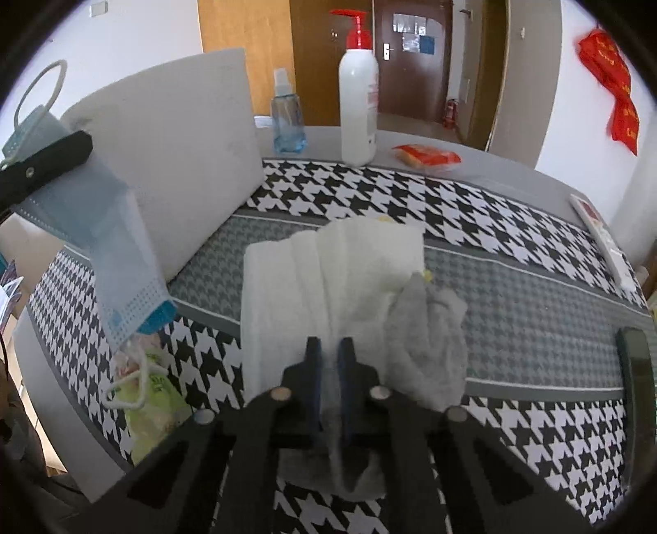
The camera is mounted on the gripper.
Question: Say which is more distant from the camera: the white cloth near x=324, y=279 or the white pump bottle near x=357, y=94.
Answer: The white pump bottle.

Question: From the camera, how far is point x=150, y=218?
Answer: 14.2 centimeters.

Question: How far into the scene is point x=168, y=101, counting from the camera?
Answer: 11.4 centimeters.

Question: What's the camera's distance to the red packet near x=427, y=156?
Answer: 26.2 centimeters.

